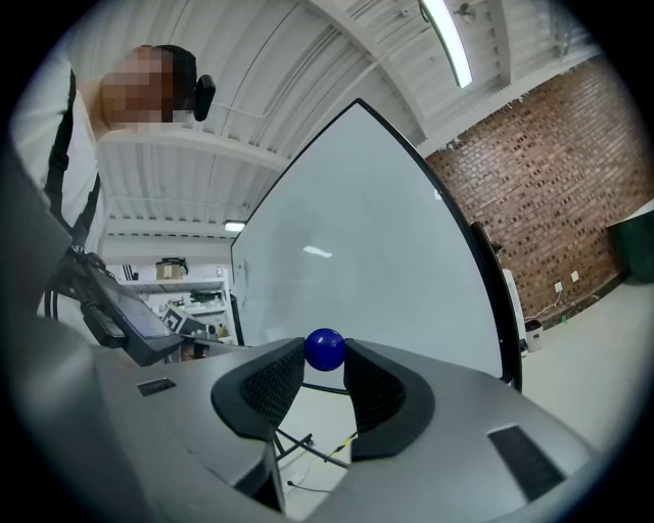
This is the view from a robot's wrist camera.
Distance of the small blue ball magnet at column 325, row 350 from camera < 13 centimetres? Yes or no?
yes
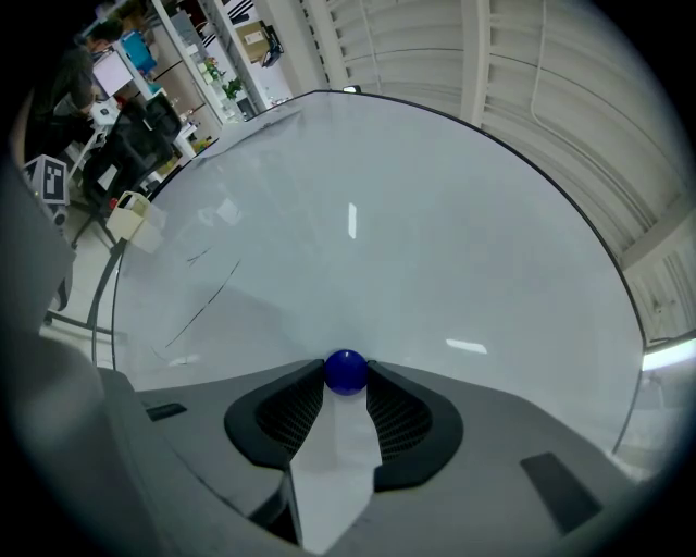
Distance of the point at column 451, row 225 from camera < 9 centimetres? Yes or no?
no
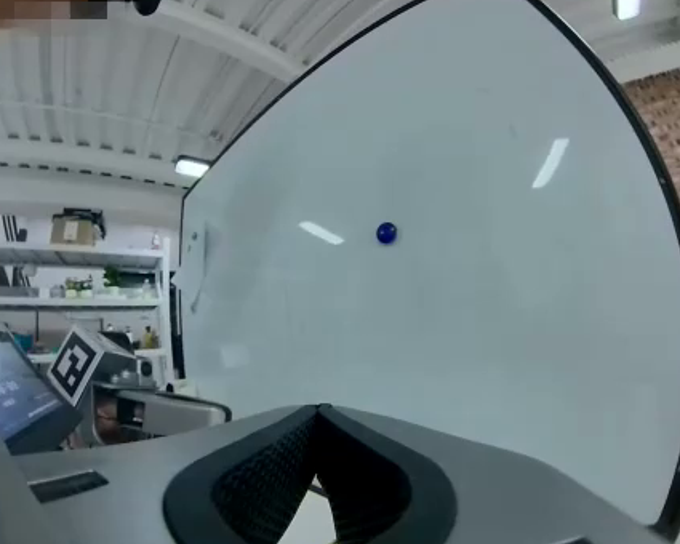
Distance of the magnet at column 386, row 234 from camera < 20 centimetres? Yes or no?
no
